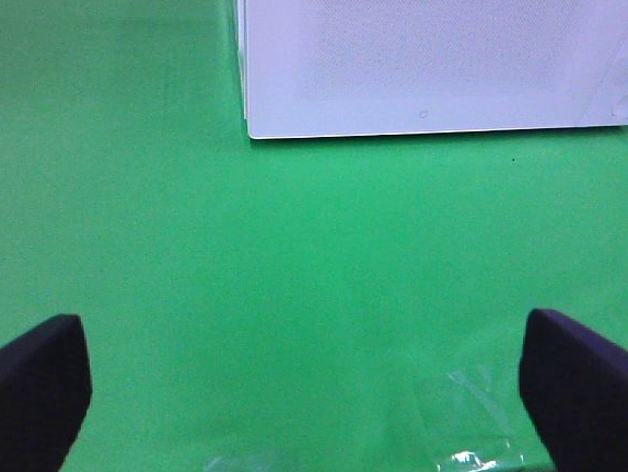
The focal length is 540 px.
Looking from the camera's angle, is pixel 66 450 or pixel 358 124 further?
pixel 358 124

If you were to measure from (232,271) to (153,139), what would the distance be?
0.617 ft

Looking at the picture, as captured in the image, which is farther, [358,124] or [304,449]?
[358,124]

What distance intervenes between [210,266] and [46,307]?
126 millimetres

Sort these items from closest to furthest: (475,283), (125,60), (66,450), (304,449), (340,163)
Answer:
(66,450), (304,449), (475,283), (340,163), (125,60)

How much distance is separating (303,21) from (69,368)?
1.315 ft

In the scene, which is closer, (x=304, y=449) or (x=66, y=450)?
(x=66, y=450)

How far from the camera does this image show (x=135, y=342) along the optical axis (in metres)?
0.402

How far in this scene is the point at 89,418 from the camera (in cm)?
36.5

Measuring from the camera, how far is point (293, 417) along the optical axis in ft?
1.222

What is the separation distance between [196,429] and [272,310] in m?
0.103

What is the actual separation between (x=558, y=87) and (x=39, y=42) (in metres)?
0.597

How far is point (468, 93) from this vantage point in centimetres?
53.9

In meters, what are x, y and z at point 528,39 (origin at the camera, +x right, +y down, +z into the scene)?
(0.200, -0.183, 0.502)

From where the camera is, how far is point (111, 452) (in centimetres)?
35.2

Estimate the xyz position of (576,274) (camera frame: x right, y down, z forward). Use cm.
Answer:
(22.3, 3.2, 46.8)

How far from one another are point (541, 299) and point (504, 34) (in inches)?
9.49

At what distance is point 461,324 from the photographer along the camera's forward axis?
1.402 feet

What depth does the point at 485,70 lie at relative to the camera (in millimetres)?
521

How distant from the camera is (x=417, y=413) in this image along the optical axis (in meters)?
0.379

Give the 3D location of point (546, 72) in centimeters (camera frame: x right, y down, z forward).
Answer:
(22.9, -16.1, 53.2)

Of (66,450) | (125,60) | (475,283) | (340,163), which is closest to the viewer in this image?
(66,450)

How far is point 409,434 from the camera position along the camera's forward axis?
370 mm
